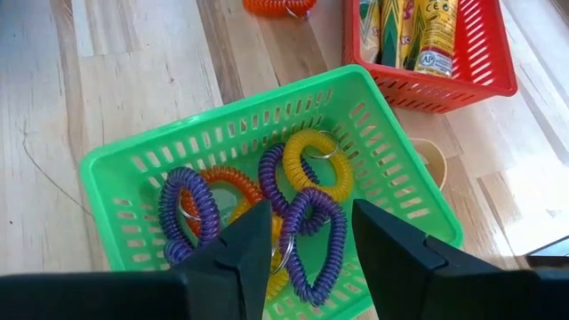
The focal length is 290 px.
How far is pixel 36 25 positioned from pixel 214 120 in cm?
16.7

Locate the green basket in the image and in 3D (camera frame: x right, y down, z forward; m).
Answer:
(266, 178), at (-0.015, 0.011, 0.174)

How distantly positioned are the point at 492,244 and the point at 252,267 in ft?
0.701

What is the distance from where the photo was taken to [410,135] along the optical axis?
0.228 meters

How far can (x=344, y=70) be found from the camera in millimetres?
164

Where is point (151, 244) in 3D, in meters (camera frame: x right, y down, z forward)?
(-0.072, 0.043, 0.149)

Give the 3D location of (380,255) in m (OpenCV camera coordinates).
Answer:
(0.025, 0.027, 0.081)

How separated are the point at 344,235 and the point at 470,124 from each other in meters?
0.166

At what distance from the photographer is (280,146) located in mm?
184

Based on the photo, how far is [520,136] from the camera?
24.9cm

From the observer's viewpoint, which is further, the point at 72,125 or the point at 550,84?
the point at 550,84

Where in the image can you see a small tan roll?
(428, 157)

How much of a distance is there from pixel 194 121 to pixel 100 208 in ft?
0.181

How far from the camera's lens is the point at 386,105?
162 millimetres

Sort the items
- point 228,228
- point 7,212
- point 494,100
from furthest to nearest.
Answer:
point 494,100, point 7,212, point 228,228

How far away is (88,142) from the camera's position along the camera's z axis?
18.0 centimetres

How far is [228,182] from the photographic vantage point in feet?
0.575

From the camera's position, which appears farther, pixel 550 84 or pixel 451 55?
pixel 550 84

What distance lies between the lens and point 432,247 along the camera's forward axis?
0.222 feet
